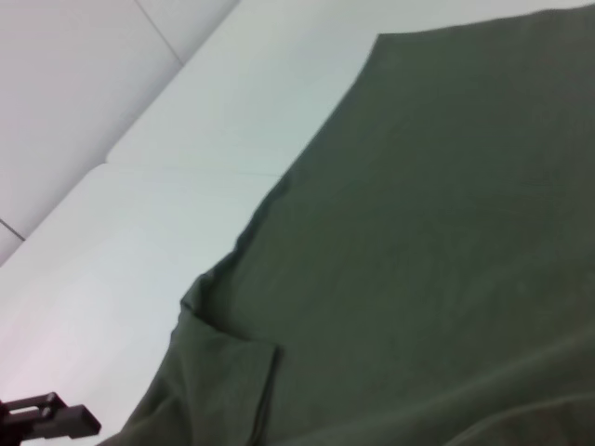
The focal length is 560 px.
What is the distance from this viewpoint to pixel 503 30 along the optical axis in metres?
0.562

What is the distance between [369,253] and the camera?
1.473 ft

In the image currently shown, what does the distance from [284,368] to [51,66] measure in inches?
24.78

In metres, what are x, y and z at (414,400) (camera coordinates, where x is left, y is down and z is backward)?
(-0.068, 0.107, -0.345)

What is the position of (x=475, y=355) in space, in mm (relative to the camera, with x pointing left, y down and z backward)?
(-105, 79, -345)

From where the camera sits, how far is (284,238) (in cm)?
51.5

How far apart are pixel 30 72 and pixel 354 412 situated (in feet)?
2.263

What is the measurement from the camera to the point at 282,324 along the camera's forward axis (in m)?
0.444

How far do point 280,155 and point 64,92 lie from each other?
0.412 meters

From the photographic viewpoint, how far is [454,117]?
1.675ft

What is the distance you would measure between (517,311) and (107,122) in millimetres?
730

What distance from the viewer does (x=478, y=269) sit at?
38.7 cm

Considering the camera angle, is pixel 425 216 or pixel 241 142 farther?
pixel 241 142

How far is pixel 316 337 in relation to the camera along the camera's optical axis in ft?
1.370

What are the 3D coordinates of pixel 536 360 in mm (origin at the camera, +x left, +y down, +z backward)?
(-133, 77, -324)

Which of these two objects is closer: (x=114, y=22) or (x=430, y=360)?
(x=430, y=360)

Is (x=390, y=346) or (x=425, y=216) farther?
(x=425, y=216)

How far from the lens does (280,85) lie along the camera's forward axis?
2.397ft

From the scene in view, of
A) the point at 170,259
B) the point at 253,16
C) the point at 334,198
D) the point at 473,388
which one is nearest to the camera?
the point at 473,388

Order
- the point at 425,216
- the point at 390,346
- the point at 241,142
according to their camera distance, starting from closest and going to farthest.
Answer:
the point at 390,346 < the point at 425,216 < the point at 241,142

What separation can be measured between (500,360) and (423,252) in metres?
0.109

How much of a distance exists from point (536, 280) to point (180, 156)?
50.1 centimetres

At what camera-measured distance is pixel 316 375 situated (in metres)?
0.395
